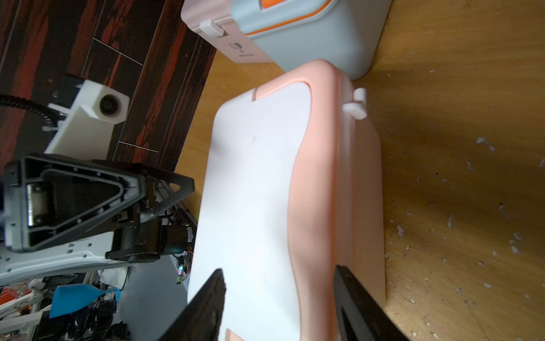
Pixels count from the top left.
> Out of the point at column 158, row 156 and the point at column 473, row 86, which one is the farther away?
The point at column 158, row 156.
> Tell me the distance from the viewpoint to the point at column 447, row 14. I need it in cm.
22.9 centimeters.
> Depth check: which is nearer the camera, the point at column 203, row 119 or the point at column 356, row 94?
The point at column 356, row 94.
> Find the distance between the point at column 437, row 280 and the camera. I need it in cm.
18.7 centimeters.
